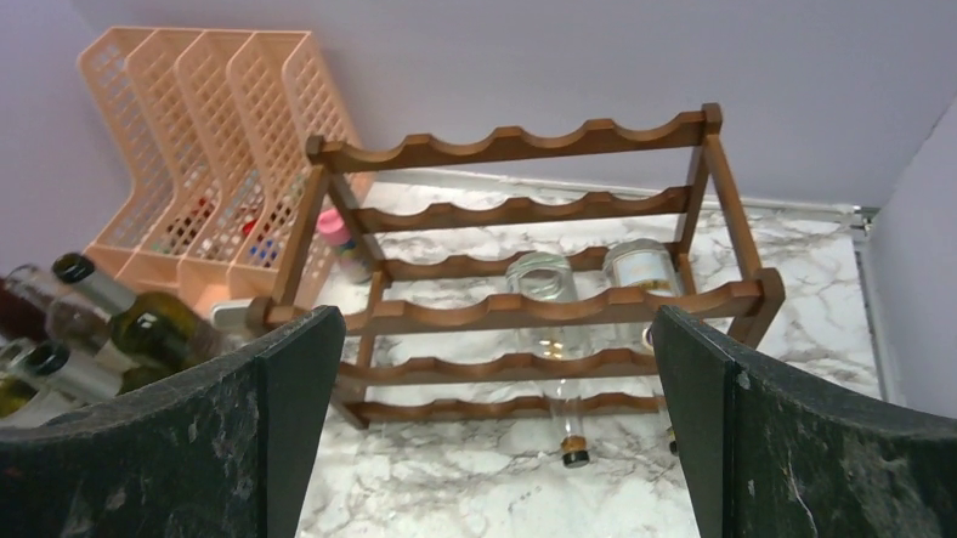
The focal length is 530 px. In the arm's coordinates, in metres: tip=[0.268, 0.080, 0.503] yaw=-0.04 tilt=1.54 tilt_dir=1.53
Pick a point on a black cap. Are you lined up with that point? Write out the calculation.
Black cap: at (573, 459)
Spot straight below the gripper: below the image
Gap right in the image ≈ 0.019 m
Gap up in the image ≈ 0.086 m
Image right, in the arm's axes = (cos(yaw), sin(yaw)) = (cos(-0.04), sin(-0.04)) = (0.999, -0.040)
Image up, in the arm's axes = (-sin(yaw), cos(yaw)) = (0.040, 0.999)
Move = gap right × image right + gap up × image up = 0.019 × (0.999, -0.040) + 0.086 × (0.040, 0.999) = (0.022, 0.085) m
Target = tip + move = (0.268, 0.080) + (0.022, 0.085) = (0.290, 0.165) m
Distance to move = √(0.022² + 0.085²) = 0.088 m
Lined up (within 0.02 m)? 0.088 ≥ 0.02, so no
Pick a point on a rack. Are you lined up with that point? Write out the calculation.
Rack: at (745, 300)
Spot straight below the gripper: below the image
Gap right in the image ≈ 0.158 m
Gap up in the image ≈ 0.141 m
Image right, in the arm's axes = (cos(yaw), sin(yaw)) = (cos(-0.04), sin(-0.04)) = (0.999, -0.040)
Image up, in the arm's axes = (-sin(yaw), cos(yaw)) = (0.040, 0.999)
Move = gap right × image right + gap up × image up = 0.158 × (0.999, -0.040) + 0.141 × (0.040, 0.999) = (0.163, 0.135) m
Target = tip + move = (0.268, 0.080) + (0.163, 0.135) = (0.431, 0.215) m
Distance to move = √(0.163² + 0.135²) = 0.212 m
Lined up (within 0.02 m)? 0.212 ≥ 0.02, so no
